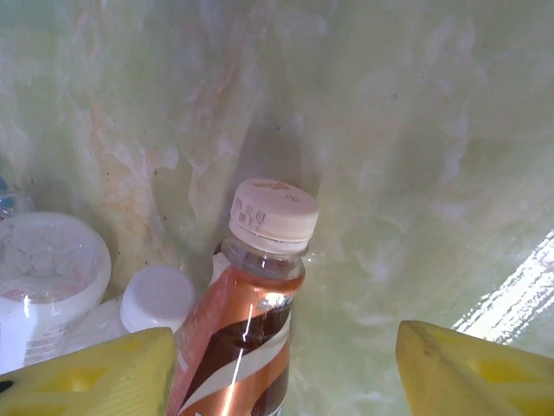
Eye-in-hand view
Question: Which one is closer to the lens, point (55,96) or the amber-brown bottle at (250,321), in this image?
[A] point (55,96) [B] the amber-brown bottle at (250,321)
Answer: B

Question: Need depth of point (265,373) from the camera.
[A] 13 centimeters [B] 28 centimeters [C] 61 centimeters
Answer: A

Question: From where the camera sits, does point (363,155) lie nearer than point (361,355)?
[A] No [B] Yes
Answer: B

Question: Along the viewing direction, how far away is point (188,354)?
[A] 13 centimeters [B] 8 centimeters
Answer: A

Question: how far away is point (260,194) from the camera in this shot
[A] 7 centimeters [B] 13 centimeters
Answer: B

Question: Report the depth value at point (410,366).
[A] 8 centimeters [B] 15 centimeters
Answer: A

